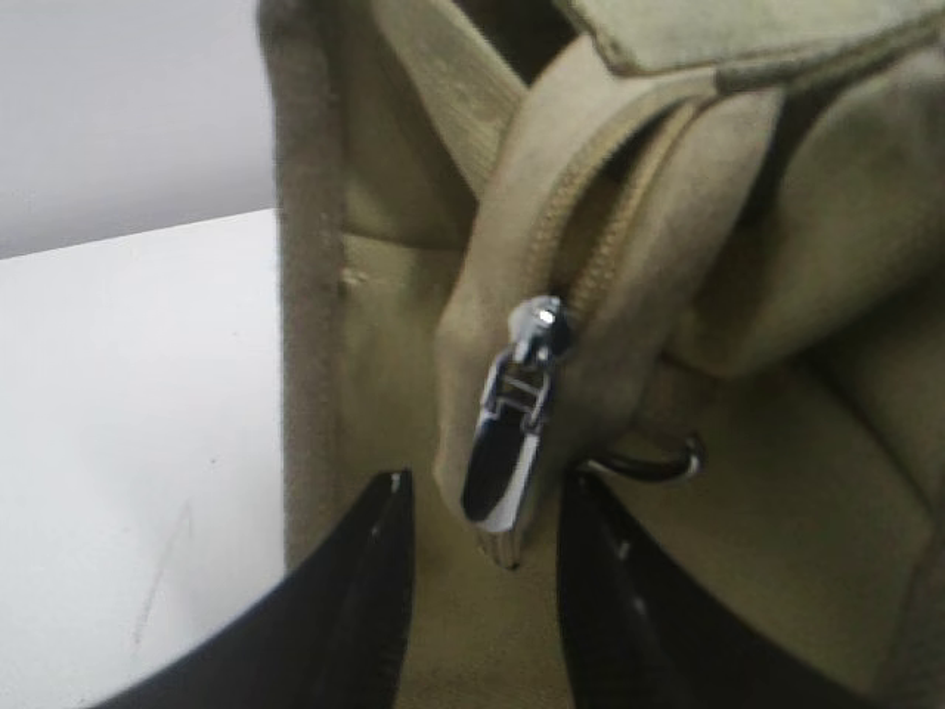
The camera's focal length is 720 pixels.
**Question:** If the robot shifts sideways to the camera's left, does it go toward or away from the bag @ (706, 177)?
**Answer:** Away from

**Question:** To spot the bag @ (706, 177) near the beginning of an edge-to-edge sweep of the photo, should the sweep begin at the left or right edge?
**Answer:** Right

